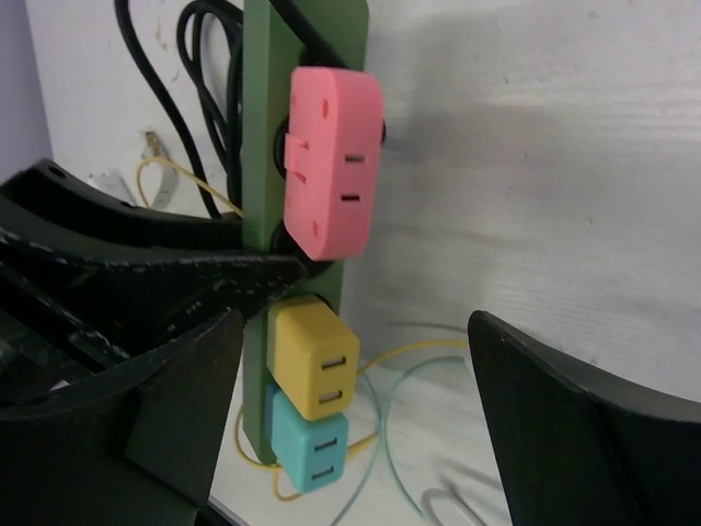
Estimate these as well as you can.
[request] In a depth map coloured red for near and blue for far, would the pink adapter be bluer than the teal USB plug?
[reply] no
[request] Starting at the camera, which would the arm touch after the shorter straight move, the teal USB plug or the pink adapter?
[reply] the pink adapter
